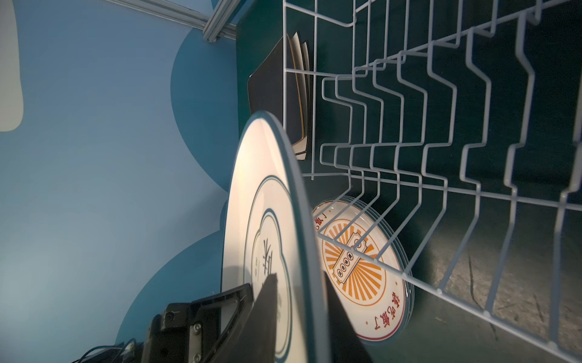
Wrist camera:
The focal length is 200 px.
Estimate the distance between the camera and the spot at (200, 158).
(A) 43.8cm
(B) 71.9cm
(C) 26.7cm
(B)
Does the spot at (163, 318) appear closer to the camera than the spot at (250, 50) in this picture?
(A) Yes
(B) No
(A)
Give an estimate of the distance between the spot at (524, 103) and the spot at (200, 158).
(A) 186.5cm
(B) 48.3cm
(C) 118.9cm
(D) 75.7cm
(D)
